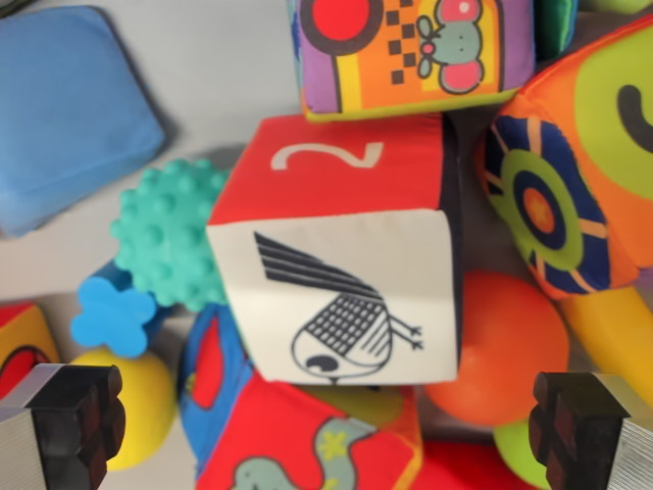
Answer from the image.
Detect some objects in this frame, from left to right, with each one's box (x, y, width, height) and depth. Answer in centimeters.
- blue fabric cube: [0, 7, 164, 229], 22.8 cm
- colorful fabric cube: [0, 302, 59, 97], 26.5 cm
- yellow ball: [71, 348, 106, 123], 25.3 cm
- blue plastic toy: [71, 261, 99, 96], 24.5 cm
- teal spiky ball: [110, 159, 119, 152], 20.9 cm
- colorful fabric cube: [180, 305, 241, 185], 21.5 cm
- colorful fabric cube: [207, 114, 254, 271], 16.5 cm
- colorful fabric cube: [289, 0, 246, 120], 16.9 cm
- orange ball: [425, 271, 144, 155], 22.0 cm
- colorful fabric cube: [480, 16, 173, 282], 17.2 cm
- green ball: [494, 421, 56, 68], 25.3 cm

